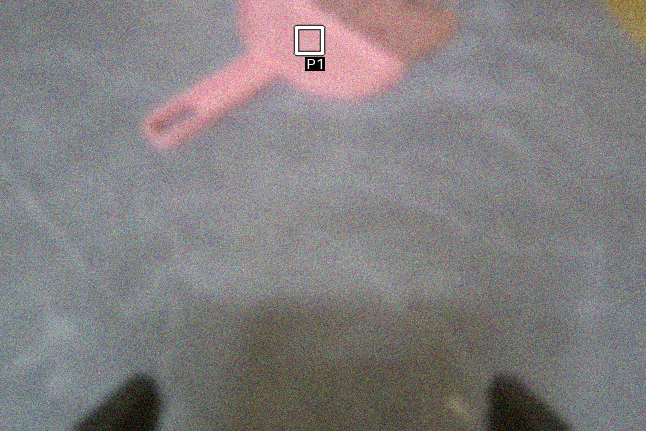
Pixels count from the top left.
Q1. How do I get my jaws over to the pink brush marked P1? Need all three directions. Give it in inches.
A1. left: 0.2 inches; up: 2.7 inches; forward: 7.0 inches

